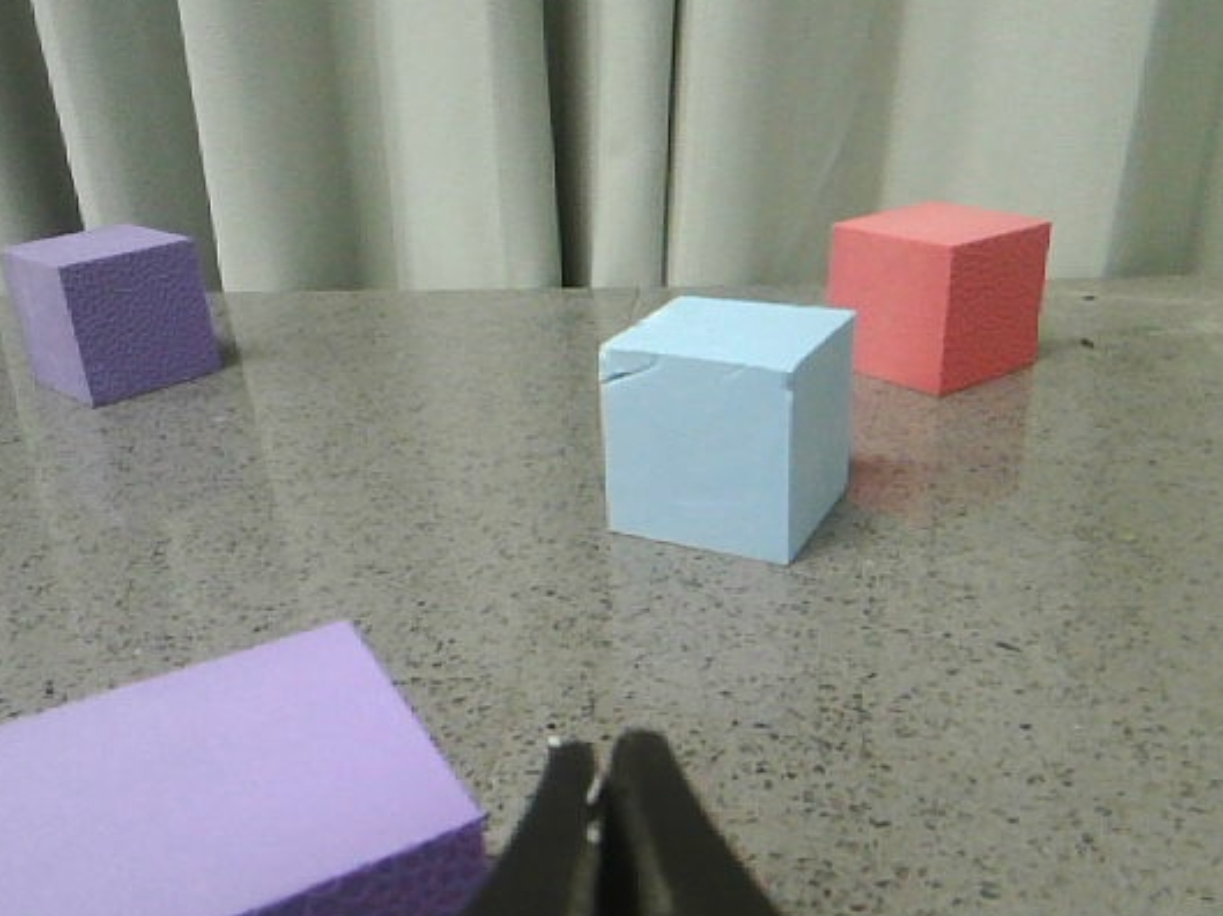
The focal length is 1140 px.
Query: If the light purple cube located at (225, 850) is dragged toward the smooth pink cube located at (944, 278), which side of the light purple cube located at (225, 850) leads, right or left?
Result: right
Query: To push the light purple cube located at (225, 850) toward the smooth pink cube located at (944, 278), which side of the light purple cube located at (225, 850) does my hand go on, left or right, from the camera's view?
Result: left
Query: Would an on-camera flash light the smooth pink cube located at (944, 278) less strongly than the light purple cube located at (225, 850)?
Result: yes
